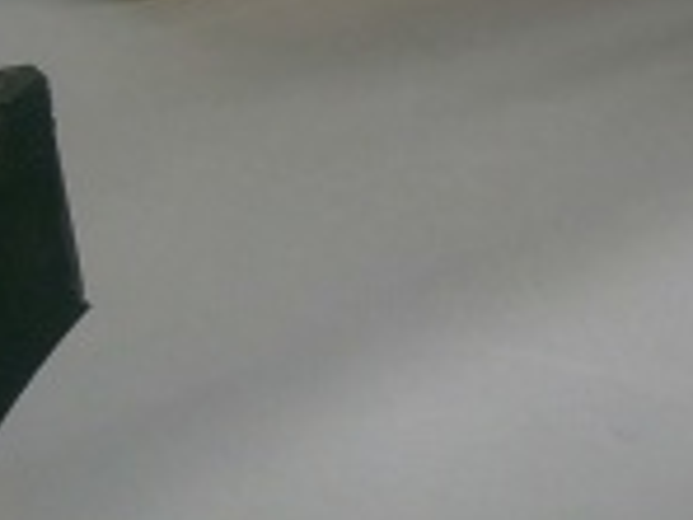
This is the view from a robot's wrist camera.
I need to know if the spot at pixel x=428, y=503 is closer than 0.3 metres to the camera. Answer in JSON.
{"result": true}
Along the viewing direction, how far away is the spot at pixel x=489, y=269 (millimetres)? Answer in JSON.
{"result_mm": 199}
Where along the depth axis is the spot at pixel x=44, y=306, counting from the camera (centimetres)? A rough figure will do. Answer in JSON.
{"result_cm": 9}
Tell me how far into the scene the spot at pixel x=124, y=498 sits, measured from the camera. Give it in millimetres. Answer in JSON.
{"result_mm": 167}
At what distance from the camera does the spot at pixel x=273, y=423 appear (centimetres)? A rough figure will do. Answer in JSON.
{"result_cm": 18}
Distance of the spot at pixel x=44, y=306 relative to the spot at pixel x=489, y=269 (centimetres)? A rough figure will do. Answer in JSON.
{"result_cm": 12}
